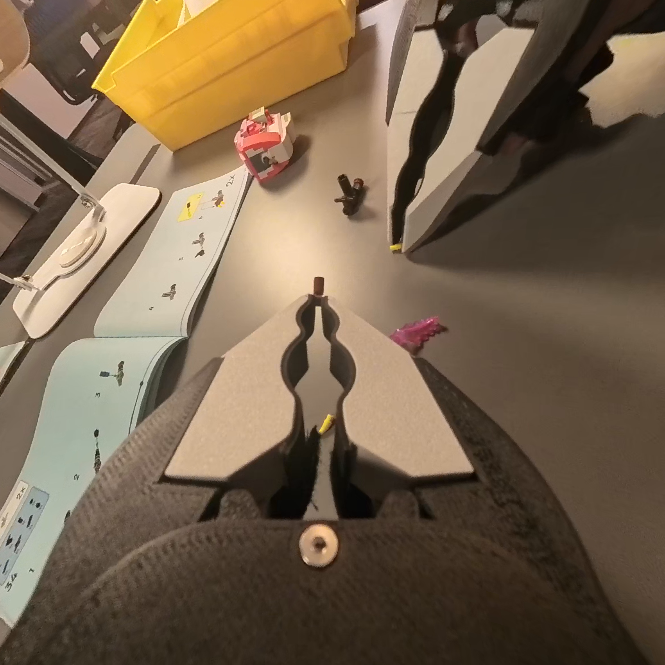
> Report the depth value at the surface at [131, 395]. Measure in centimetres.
21.5
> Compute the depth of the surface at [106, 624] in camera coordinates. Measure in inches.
1.6
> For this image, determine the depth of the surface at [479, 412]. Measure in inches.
3.1
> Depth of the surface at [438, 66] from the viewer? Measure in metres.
0.150
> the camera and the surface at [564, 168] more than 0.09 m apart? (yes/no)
Yes.
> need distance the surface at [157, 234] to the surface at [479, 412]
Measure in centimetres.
37.0
